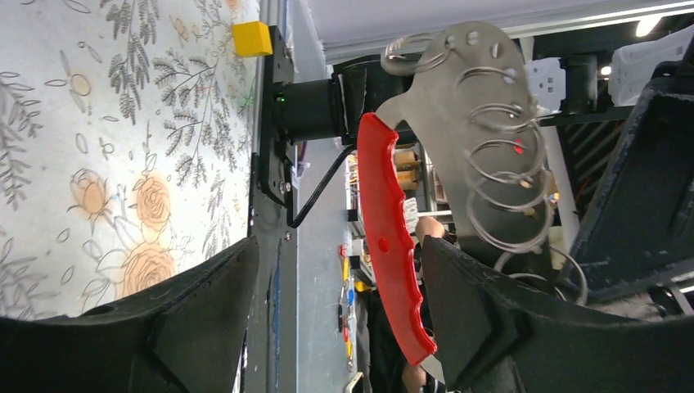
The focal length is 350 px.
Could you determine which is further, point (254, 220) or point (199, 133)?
point (254, 220)

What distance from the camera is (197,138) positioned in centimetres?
23.6

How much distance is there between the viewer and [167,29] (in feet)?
0.700

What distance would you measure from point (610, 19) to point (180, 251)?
2.718 ft

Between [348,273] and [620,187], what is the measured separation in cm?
64.1

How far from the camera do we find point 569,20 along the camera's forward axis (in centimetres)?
66.4

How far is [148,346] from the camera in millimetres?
63

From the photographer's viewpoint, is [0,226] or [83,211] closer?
[0,226]

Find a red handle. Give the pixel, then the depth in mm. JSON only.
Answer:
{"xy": [389, 238], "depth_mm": 157}

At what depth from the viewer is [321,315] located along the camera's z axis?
0.507m

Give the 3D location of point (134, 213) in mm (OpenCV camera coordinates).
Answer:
(-107, 6, 174)

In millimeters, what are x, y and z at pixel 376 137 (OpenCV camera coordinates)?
(12, -28, 155)

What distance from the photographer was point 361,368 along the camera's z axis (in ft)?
2.760

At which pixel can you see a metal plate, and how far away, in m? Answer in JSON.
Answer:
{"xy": [446, 123], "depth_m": 0.138}

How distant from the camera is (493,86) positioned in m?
0.130

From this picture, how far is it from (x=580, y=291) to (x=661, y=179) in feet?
0.162

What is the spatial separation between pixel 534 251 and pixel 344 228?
2.126ft

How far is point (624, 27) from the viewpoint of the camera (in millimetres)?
659

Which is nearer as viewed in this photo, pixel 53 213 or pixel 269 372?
pixel 53 213
